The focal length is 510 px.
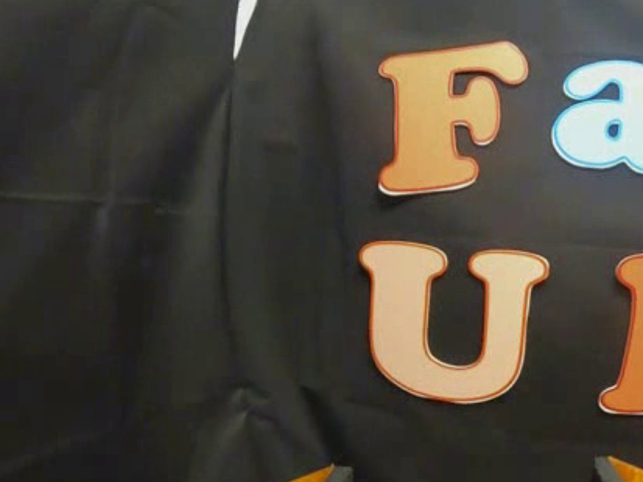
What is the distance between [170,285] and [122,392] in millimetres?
231

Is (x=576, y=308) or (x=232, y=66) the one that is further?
(x=232, y=66)

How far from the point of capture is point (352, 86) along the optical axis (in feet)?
2.994

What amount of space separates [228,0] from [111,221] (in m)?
0.593

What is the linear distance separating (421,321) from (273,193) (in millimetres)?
403

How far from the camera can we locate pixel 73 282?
662mm

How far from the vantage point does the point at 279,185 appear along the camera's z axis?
0.985m

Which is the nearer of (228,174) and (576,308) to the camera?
(576,308)

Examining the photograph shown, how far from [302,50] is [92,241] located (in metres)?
0.599

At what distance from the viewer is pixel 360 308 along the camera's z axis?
0.900 m

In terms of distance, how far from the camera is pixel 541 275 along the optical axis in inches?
28.98

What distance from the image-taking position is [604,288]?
69.2 cm

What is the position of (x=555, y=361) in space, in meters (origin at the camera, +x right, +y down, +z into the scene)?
(0.376, 0.231, 0.732)

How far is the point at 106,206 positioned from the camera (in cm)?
72.4

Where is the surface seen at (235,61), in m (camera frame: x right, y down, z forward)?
(-0.206, -0.432, 1.012)

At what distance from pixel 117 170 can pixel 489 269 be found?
630mm

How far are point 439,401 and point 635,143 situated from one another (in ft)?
2.010

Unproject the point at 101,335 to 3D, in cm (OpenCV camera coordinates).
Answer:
(-34.6, 15.6, 70.3)

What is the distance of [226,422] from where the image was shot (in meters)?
0.952

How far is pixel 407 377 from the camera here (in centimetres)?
85.4
